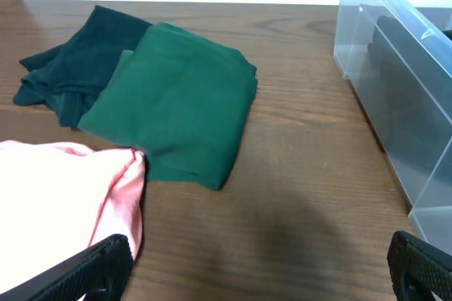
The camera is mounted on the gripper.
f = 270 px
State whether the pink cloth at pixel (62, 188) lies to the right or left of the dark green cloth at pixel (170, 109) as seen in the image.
Left
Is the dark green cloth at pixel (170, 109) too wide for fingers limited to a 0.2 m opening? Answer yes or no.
No
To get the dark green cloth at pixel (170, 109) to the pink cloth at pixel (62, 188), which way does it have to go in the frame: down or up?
Down
